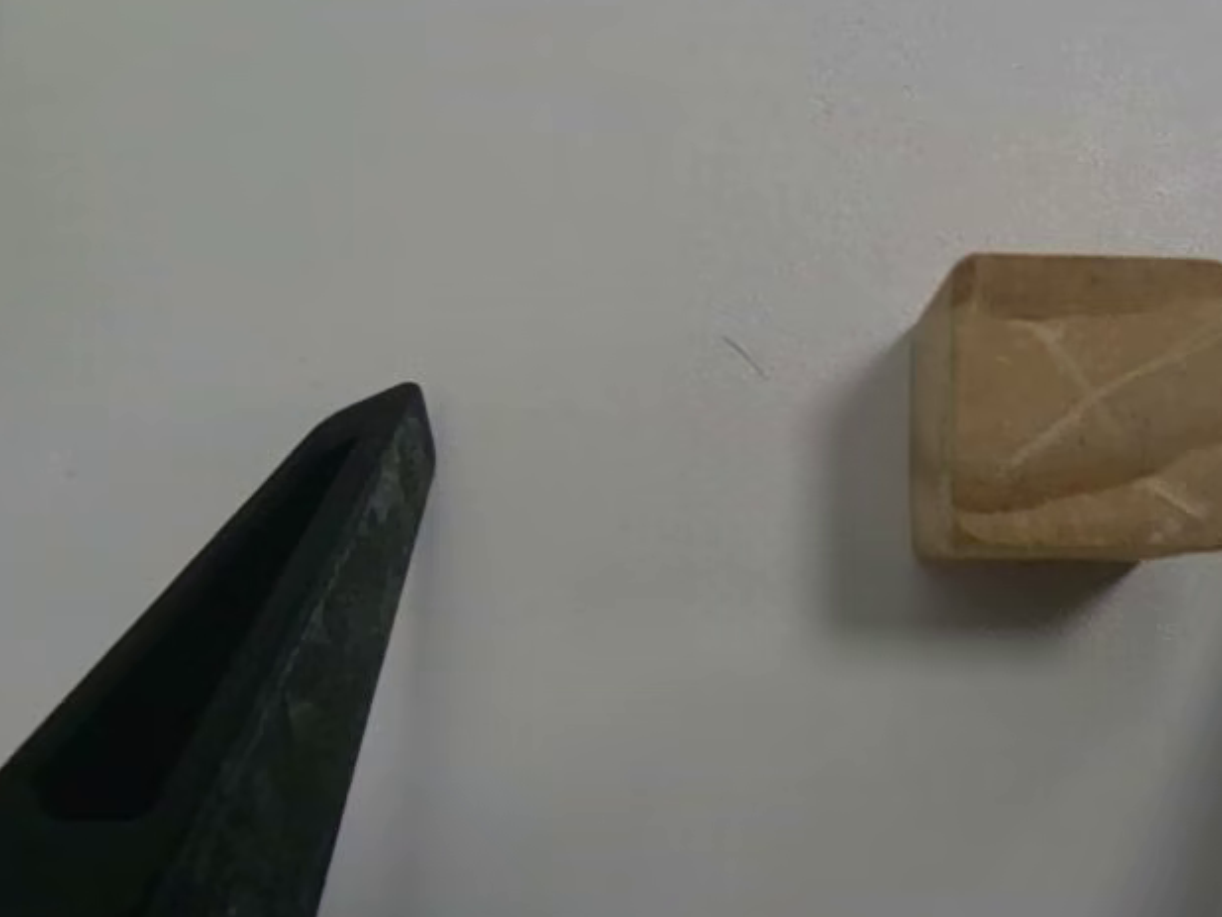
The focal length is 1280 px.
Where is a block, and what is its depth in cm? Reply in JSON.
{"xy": [1080, 410], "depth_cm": 10.9}
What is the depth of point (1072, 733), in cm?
13.2
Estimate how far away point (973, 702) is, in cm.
13.2
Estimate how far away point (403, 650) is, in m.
0.130
